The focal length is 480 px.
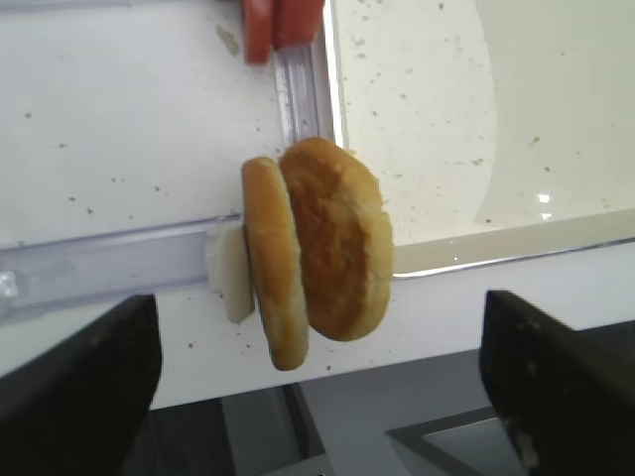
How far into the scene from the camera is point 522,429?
10.0 centimetres

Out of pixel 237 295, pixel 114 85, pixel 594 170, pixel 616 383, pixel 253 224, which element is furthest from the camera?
pixel 594 170

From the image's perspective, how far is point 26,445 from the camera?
0.07 m

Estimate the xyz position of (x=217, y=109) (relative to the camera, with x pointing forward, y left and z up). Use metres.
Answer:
(0.237, 0.049, 0.051)

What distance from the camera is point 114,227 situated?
23.9 centimetres

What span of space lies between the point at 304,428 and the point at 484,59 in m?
0.45

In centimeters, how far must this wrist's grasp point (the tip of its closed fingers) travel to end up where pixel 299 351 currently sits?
6.0

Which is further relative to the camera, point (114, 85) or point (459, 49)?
point (459, 49)

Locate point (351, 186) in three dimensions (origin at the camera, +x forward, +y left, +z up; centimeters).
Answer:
(17.8, -1.2, 1.0)

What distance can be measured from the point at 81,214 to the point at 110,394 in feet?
0.54

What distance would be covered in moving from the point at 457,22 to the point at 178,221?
0.17 m

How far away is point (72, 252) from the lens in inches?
9.38

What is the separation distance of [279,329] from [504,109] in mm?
172

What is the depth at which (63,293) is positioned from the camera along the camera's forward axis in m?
0.24

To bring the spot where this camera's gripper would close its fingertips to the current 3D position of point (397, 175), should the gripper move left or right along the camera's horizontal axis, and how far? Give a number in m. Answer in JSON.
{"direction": "right", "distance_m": 0.040}

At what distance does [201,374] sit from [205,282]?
52 millimetres

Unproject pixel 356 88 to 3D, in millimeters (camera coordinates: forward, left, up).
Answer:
(243, -19, 63)

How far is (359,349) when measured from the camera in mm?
274

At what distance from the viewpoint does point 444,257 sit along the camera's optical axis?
0.25 m

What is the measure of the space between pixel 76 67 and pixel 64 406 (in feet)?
0.62

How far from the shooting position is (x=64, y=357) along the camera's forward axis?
86 mm

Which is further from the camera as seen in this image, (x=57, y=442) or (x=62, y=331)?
(x=62, y=331)

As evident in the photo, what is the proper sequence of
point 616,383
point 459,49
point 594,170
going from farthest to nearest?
point 594,170 → point 459,49 → point 616,383

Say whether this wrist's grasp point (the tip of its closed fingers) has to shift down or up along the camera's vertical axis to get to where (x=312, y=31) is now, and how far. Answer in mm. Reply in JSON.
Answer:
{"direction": "up", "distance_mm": 99}

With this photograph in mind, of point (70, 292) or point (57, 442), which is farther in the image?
point (70, 292)

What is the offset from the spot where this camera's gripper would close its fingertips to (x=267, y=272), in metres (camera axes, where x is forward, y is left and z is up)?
(0.042, 0.018, 0.009)

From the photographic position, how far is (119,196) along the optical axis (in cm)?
23.7
